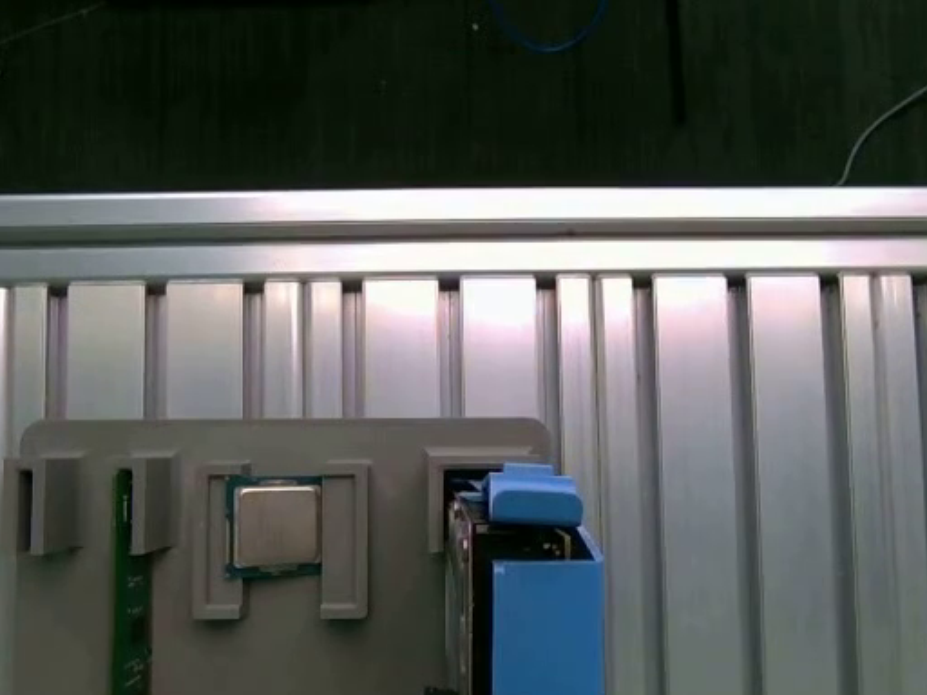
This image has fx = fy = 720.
The small square silver processor chip near (276,514) width (inches)? 1.2 inches
i need the depth for the small square silver processor chip near (276,514)
Measure in inches. 10.4 inches
